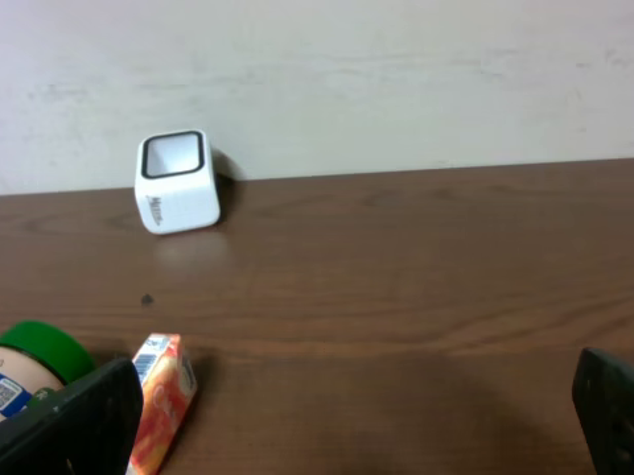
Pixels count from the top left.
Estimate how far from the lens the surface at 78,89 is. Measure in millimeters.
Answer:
That's 573 millimeters.
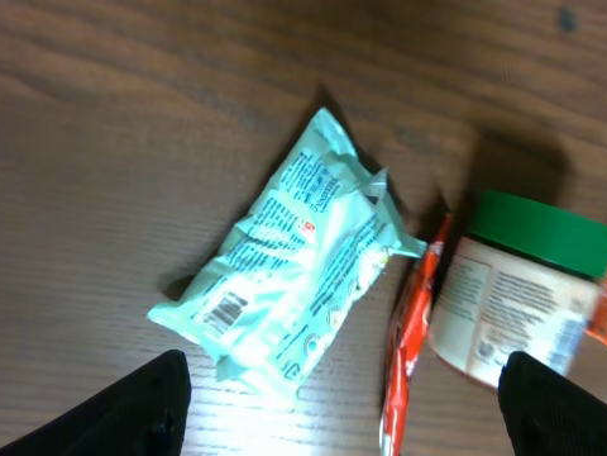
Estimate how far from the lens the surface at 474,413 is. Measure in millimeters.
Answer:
That's 243 millimeters.
